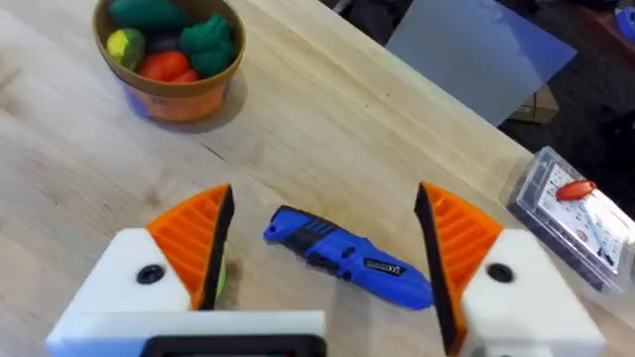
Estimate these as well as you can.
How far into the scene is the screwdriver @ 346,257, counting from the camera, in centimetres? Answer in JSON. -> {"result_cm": 38.3}
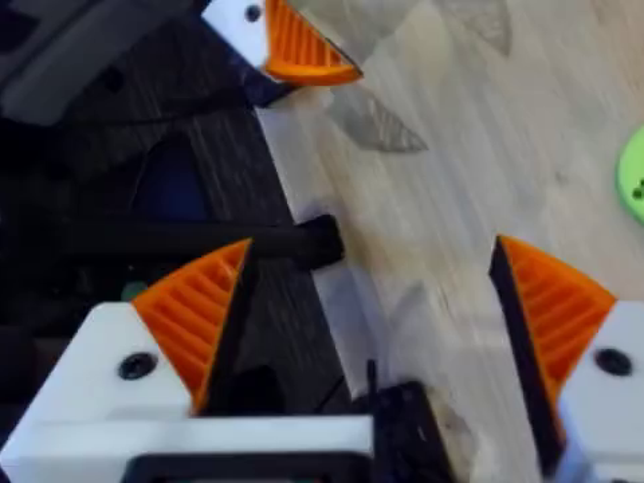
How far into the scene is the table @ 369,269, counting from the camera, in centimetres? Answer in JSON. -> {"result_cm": 45.1}
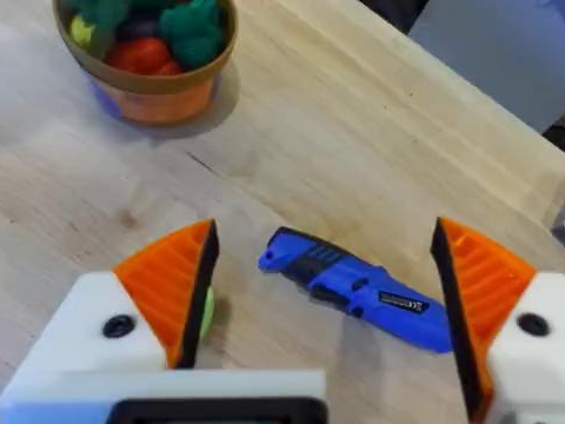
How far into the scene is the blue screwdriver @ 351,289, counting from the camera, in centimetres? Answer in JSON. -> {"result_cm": 37.6}
